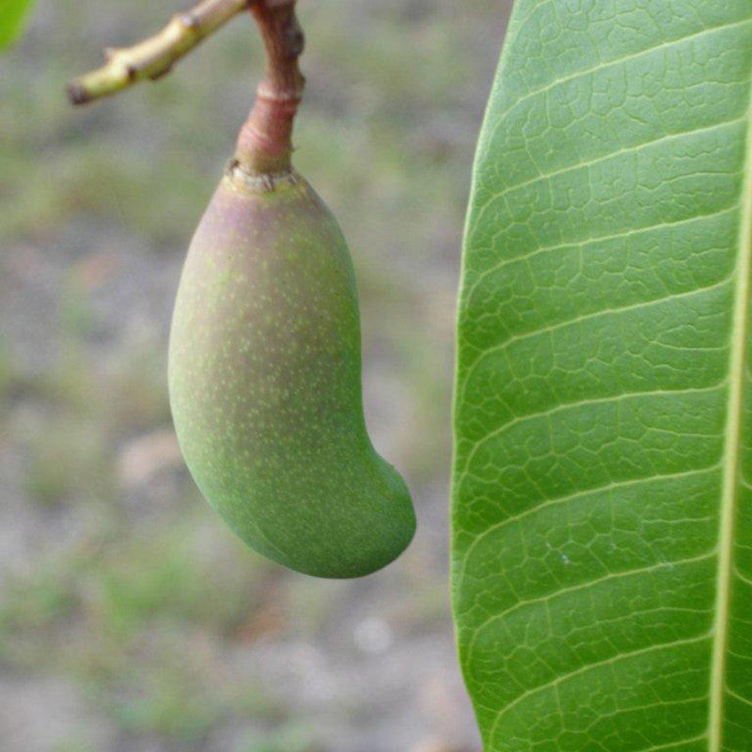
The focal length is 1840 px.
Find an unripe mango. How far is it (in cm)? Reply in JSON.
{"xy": [282, 383], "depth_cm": 21.0}
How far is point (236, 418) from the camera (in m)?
0.211
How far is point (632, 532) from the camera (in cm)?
19.7
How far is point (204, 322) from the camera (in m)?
0.211
